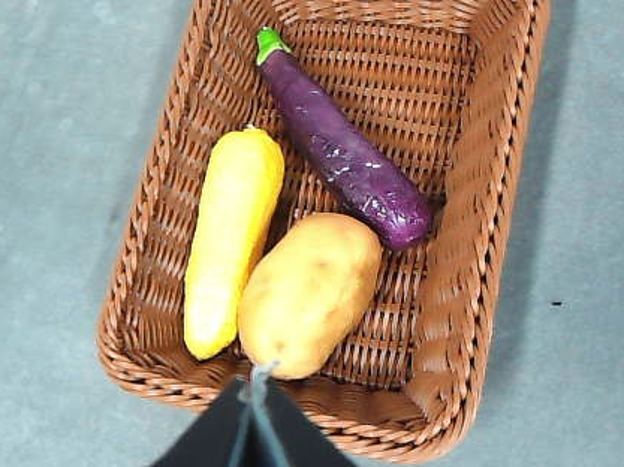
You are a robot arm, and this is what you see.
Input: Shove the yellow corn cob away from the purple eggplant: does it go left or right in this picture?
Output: left
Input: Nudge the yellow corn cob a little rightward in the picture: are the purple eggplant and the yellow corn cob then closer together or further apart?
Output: closer together
